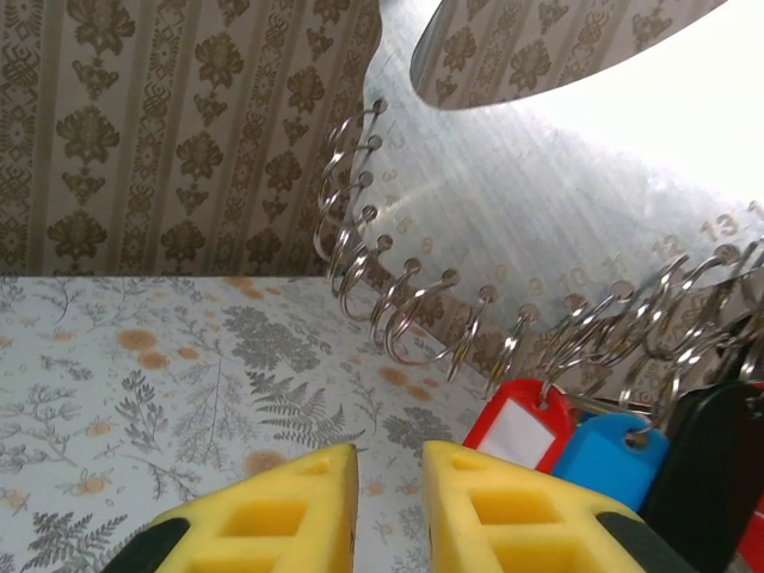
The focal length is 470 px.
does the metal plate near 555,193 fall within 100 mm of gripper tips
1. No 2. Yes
2
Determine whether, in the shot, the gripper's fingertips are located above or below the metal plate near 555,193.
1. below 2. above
1
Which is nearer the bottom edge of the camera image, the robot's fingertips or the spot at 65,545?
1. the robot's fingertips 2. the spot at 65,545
2
